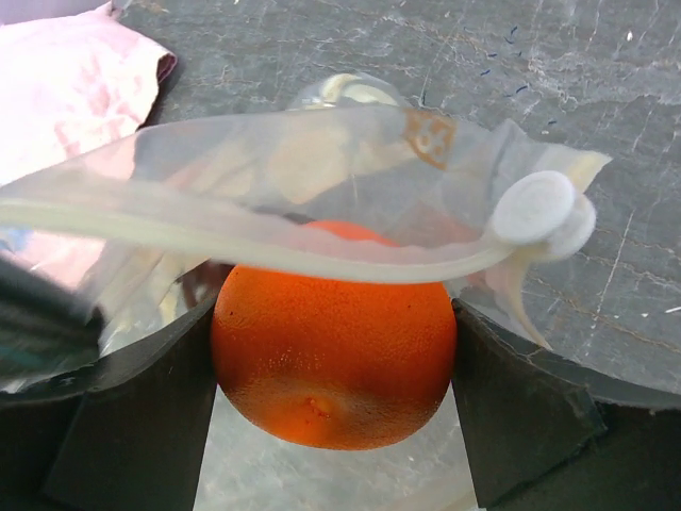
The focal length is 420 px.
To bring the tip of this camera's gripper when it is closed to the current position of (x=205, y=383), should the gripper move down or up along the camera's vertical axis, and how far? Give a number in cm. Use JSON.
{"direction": "down", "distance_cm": 2.0}

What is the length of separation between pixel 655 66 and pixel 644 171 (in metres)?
0.066

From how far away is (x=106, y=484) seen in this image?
0.072 m

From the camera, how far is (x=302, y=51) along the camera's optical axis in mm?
348

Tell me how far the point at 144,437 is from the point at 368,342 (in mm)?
55

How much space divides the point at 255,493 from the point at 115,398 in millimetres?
241

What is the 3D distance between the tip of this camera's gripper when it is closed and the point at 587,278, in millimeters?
160

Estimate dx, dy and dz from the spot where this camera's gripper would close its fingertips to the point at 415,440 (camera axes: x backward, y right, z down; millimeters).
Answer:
(-94, 46, 91)

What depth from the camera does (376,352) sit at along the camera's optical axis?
10.9 cm

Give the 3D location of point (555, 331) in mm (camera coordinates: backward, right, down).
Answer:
(-228, 119, 41)

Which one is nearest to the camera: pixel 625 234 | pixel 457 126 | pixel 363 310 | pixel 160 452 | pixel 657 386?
pixel 160 452

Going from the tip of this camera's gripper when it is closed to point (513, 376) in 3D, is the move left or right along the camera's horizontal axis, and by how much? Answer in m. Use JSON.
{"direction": "right", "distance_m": 0.039}

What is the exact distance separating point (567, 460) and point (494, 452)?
0.035 metres

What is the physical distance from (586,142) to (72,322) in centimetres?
27.0

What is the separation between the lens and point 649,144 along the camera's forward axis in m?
0.232

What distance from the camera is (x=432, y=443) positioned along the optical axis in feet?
0.785

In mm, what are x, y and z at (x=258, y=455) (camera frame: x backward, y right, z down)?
(-279, -56, 134)

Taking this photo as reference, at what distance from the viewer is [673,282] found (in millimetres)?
213

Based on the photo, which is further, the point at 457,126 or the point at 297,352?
the point at 457,126

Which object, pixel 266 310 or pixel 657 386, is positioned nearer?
pixel 266 310

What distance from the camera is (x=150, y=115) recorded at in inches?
15.94

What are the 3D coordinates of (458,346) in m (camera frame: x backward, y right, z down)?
(-0.126, 0.036, 0.027)

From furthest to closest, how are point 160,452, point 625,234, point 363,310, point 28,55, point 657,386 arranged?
1. point 28,55
2. point 625,234
3. point 657,386
4. point 363,310
5. point 160,452

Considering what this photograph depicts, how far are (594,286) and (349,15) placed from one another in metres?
0.275

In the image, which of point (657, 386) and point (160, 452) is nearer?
point (160, 452)

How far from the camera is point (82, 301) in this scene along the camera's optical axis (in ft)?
0.333

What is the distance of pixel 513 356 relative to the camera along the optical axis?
91mm
